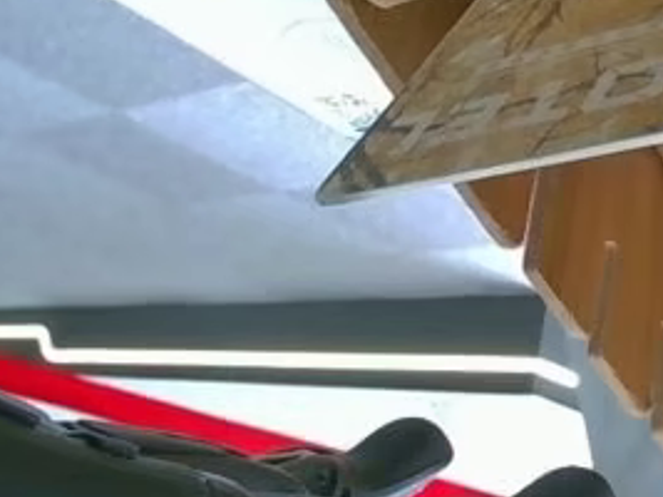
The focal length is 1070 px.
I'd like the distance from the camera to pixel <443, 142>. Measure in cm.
About 11.1 centimetres
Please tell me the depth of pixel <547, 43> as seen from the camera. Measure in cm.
About 11.7 centimetres
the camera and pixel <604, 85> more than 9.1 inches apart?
No
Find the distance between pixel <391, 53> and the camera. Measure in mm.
About 167 millimetres
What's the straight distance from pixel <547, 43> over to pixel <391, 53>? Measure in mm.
About 53 millimetres
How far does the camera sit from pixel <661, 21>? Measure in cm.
About 10.6 centimetres
